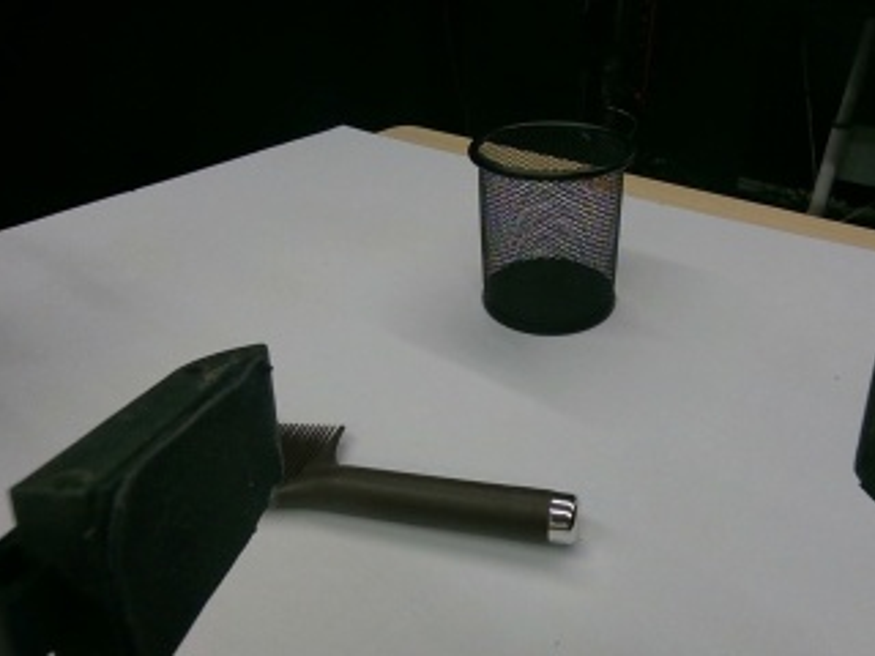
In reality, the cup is 7.5 cm wide.
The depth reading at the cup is 30.0 cm.
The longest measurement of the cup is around 12.2 cm.
